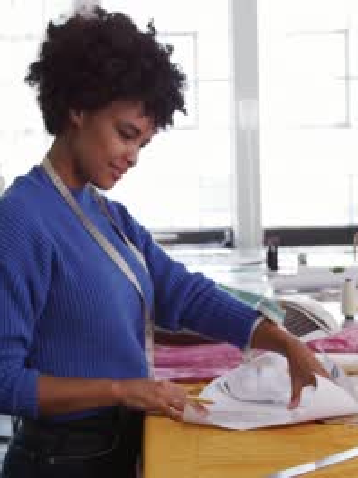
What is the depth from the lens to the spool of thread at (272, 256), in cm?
491.4
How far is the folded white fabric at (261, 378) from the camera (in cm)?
150.0
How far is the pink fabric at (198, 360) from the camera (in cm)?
193.2
